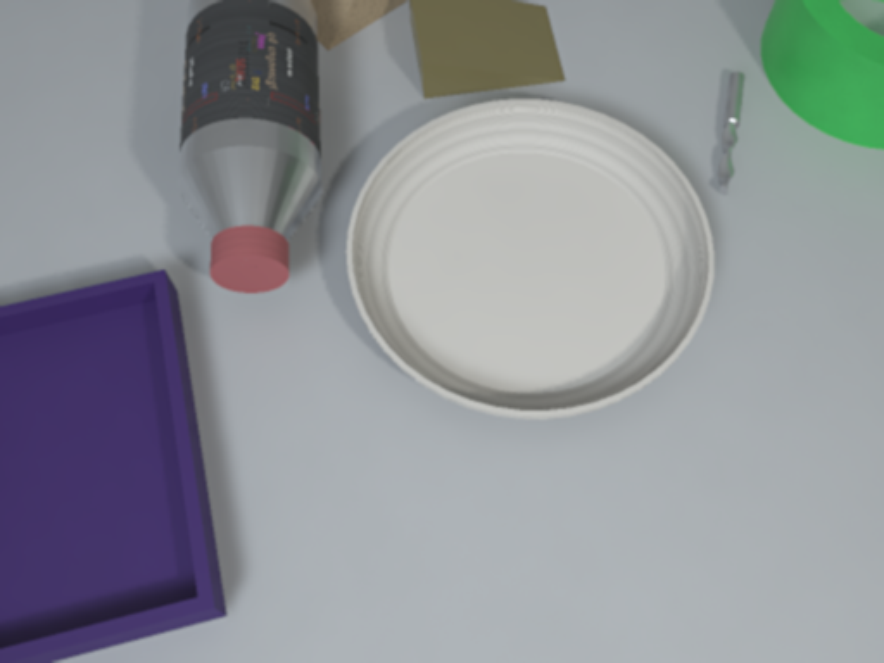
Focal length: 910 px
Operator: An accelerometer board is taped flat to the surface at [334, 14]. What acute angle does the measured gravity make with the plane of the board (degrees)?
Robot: 42
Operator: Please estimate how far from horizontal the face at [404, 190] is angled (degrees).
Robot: 33
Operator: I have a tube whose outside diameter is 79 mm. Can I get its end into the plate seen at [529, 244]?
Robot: Yes
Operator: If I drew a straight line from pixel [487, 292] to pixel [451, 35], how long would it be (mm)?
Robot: 126
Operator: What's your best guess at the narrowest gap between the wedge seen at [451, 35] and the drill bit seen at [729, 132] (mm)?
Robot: 73
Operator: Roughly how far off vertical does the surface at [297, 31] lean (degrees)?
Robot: 37
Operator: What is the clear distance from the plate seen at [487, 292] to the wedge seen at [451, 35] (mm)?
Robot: 23
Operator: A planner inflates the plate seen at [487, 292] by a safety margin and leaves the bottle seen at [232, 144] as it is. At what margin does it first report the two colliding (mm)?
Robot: 15
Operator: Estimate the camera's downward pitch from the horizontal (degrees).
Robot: 65
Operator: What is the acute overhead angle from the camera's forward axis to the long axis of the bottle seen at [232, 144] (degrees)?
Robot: 3
